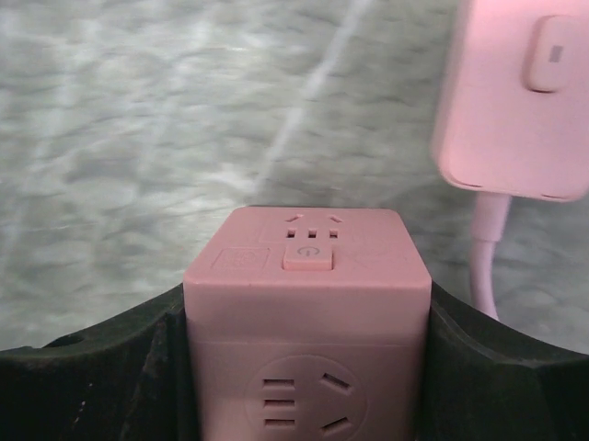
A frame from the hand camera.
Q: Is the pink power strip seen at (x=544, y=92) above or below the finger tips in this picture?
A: above
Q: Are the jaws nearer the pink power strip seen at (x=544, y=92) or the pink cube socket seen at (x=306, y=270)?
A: pink cube socket
